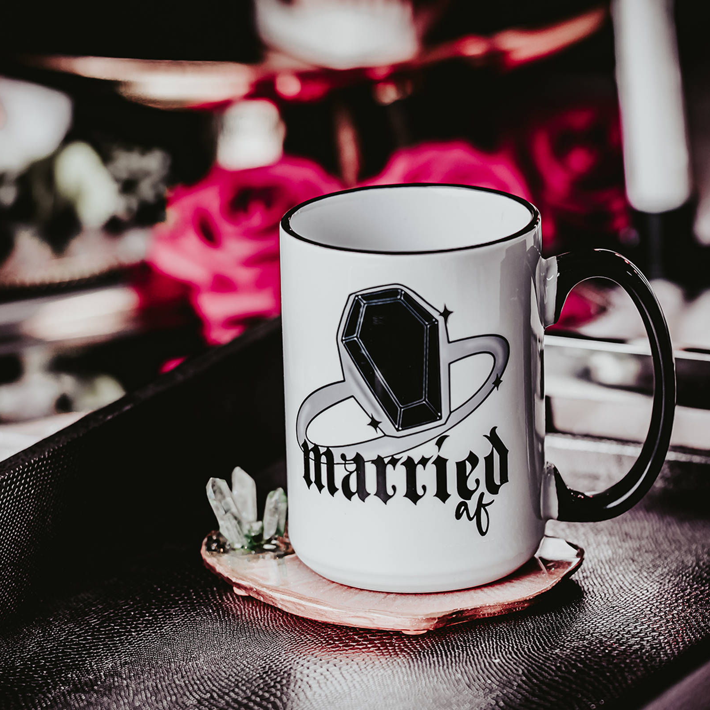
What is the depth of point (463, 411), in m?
0.792
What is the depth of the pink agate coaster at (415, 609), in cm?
80.6
